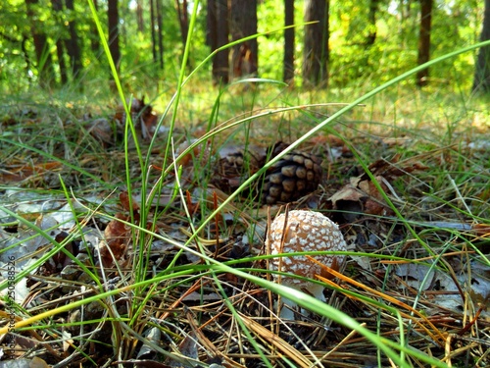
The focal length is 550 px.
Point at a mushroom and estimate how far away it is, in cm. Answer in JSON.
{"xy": [304, 240], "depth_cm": 22.8}
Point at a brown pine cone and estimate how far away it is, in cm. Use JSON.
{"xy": [274, 178], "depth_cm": 31.4}
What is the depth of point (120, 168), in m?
0.353
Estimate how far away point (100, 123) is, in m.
0.390
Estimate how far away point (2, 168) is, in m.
0.347
